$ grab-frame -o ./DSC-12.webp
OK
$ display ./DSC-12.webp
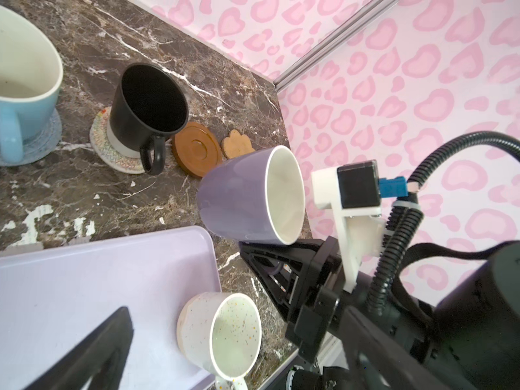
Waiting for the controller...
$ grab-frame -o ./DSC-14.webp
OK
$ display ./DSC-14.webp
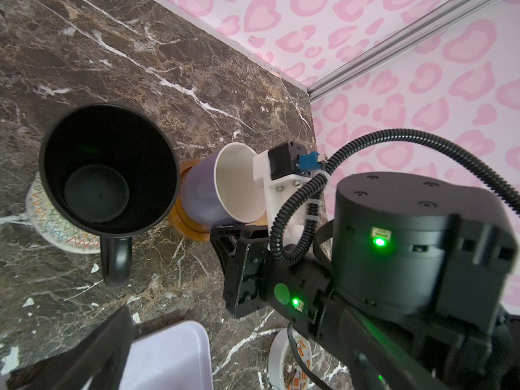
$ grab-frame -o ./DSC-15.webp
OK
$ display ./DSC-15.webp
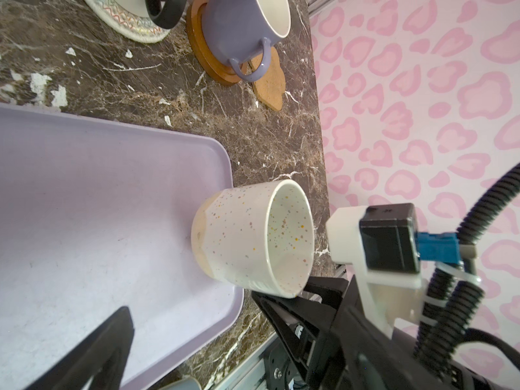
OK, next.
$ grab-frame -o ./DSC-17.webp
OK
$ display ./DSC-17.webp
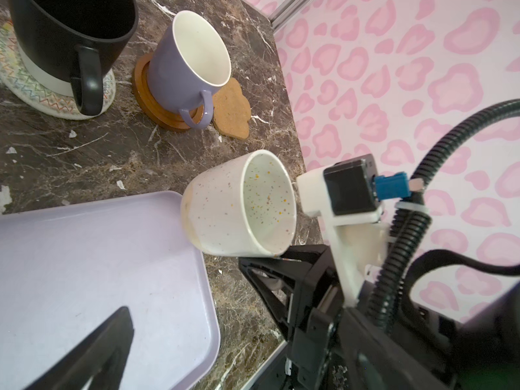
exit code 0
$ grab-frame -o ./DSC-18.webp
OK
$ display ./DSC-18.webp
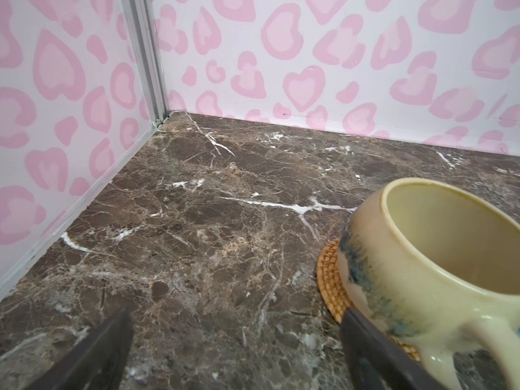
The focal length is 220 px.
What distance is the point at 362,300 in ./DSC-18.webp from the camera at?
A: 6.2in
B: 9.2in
A
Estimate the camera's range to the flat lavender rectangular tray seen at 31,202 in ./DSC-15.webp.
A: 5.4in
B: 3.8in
A
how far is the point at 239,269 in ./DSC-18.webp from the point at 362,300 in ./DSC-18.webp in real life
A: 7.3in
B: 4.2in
B
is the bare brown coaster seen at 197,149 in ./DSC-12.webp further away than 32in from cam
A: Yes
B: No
B
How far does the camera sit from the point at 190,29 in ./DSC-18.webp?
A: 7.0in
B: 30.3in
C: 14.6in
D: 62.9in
C
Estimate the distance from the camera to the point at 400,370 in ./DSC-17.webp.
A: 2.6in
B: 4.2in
A
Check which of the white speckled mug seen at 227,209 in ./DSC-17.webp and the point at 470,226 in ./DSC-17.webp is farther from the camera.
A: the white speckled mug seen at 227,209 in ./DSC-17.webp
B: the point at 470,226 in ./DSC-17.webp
B
